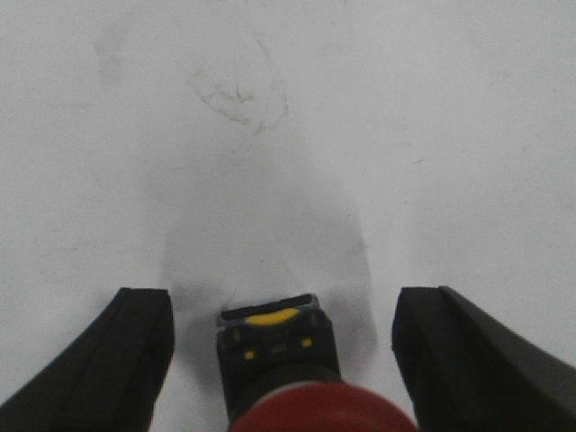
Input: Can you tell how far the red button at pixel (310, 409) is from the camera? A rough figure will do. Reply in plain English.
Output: From the lens, the red button at pixel (310, 409) is about 8 centimetres away.
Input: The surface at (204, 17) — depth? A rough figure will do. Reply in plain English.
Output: The surface at (204, 17) has a depth from the camera of 15 centimetres.
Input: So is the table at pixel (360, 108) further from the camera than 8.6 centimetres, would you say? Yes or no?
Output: Yes.
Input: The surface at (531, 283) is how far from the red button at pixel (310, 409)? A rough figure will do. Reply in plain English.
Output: A string stretched from the red button at pixel (310, 409) to the surface at (531, 283) would measure 13 centimetres.
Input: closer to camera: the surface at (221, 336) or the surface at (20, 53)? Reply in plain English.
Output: Of the surface at (221, 336) and the surface at (20, 53), the lower depth value goes to the surface at (221, 336).
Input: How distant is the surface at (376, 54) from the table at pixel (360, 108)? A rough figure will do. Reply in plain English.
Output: The distance of the table at pixel (360, 108) from the surface at (376, 54) is about 2 centimetres.
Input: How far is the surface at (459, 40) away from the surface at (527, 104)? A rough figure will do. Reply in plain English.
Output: As the crow flies, the surface at (459, 40) to the surface at (527, 104) is 4 centimetres.
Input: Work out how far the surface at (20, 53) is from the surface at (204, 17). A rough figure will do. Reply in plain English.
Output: The distance from the surface at (20, 53) to the surface at (204, 17) is 6 centimetres.
